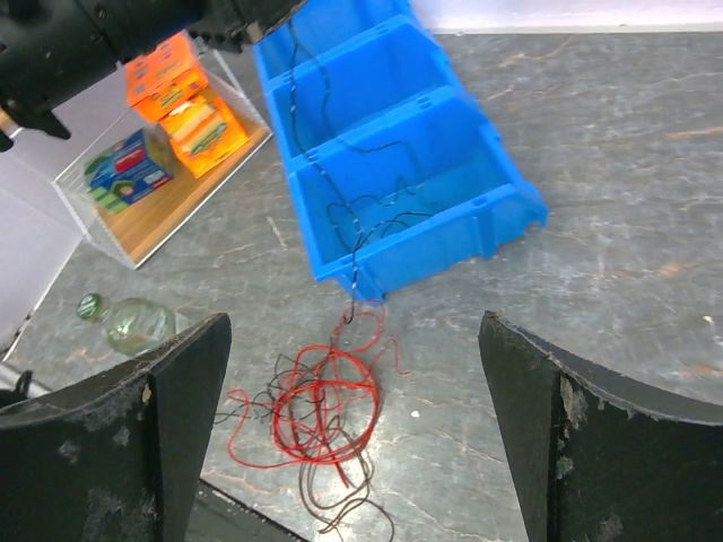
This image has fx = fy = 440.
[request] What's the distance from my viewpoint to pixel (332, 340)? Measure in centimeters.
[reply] 51.3
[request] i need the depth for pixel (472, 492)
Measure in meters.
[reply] 0.402
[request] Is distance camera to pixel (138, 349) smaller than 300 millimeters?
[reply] No.
